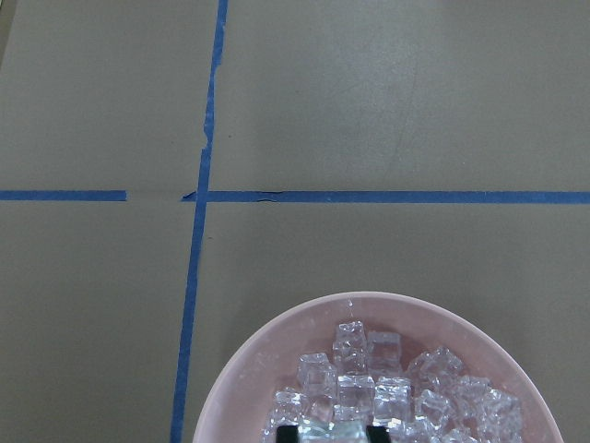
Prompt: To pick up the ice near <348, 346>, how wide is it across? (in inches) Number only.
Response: 0.9

